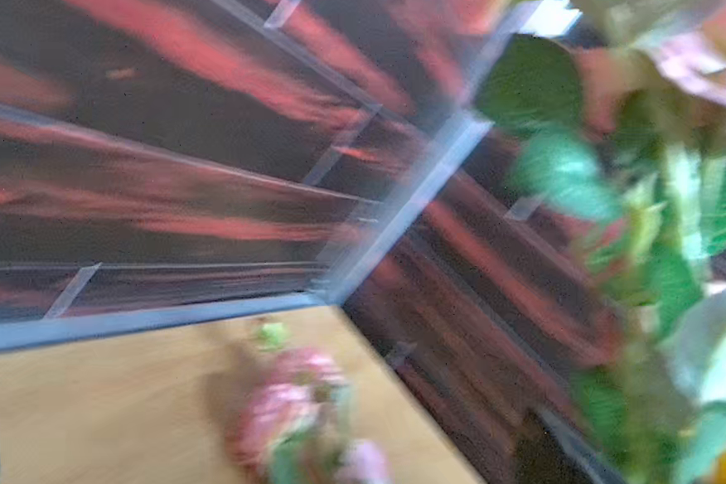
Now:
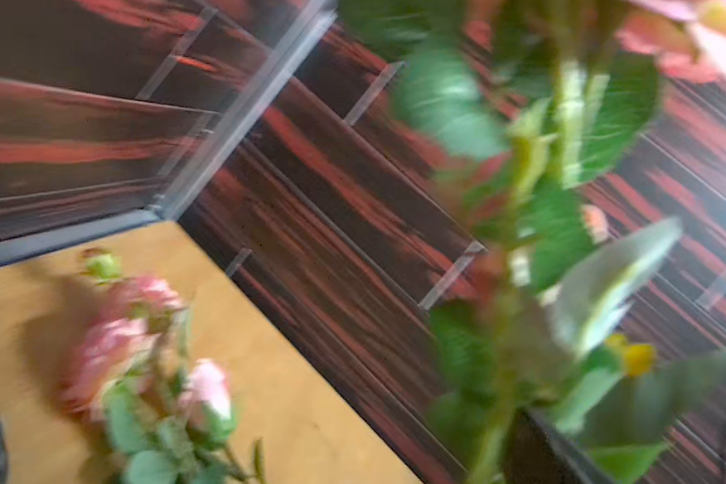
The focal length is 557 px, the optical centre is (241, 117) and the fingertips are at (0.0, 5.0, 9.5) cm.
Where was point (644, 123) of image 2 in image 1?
out of view
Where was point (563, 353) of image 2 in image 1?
[687, 398]
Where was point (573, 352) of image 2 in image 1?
[695, 397]
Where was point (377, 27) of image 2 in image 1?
[507, 119]
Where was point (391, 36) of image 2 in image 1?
[519, 125]
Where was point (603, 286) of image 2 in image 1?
[719, 335]
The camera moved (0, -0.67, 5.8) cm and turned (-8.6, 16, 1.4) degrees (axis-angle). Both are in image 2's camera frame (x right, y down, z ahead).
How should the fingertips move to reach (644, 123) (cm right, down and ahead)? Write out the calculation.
Match in image 1: out of view, so can't triangulate
Estimated depth ≈ 14.1 cm
Right of the camera = (x - centre x) · depth / focal length = (644 - 241) · 14.1 / 557 = 10.2 cm
Down from the camera = (y - centre y) · depth / focal length = (123 - 117) · 14.1 / 557 = 0.2 cm
Offset = (right, down, depth) - fingertips = (10.2, 0.2, 14.1) - (0.0, 5.0, 9.5) = (10.2, -4.8, 4.6) cm
Would the fingertips close on that exact spot? no
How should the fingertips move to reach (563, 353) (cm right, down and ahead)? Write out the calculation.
Match in image 1: (687, 398)
Lens distortion: small
Corrected for the turn = (687, 398) rotated by (8.6, -16, -1.4) degrees = (462, 260)
Disparity in x = 462 - 563 = -101 px
Pixels from centre = 462 - 241 = 221 px
Depth = (focal length · move right - pixels from centre · move ahead) / disparity = (557 · 0 - 221 · 5.8) / (-101) = (0 - 1281.8) / (-101) = -1281.8 / (-101) = 12.7 cm
Right of the camera ≈ 7.3 cm
Down from the camera ≈ 5.0 cm
Offset = (right, down, depth) - fingertips = (7.3, 5.0, 12.7) - (0.0, 5.0, 9.5) = (7.3, 0.0, 3.2) cm
Would the fingertips close on that exact spot? no
